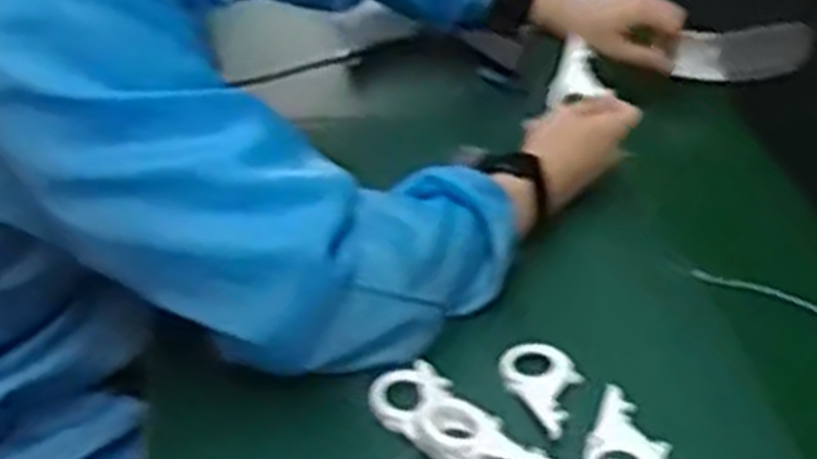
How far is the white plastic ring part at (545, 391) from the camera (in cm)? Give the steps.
Edge pixels: (502, 355), (564, 429)
Real size ≈ 6.2 cm
Size in the image = √((564 − 502)² + (429 − 355)²) = 97 px
Focal length ≈ 1160 px
Depth = focal length × real size / size in the image = 1160 × 6.2 / 97 = 74.1 cm
